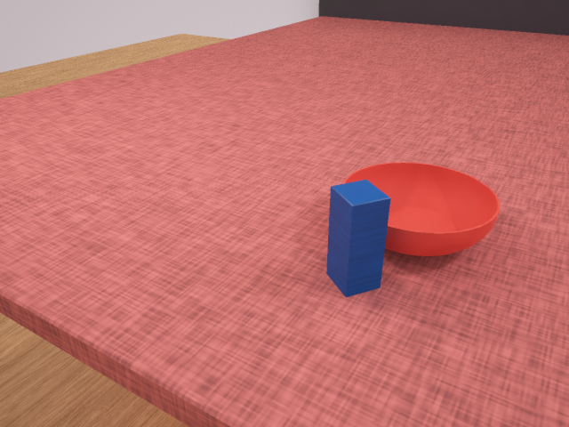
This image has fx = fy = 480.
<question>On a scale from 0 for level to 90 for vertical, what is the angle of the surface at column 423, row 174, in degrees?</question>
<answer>about 78°</answer>
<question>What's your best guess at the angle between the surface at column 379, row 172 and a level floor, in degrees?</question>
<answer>about 83°</answer>
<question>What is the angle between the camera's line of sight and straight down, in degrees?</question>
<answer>about 60°</answer>
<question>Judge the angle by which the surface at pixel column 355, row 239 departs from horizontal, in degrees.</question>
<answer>about 90°</answer>
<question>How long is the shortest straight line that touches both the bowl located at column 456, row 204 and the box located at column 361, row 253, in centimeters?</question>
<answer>about 0.8 centimeters</answer>
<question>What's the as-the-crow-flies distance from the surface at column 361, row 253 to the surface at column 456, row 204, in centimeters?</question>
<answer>about 17.3 centimeters</answer>
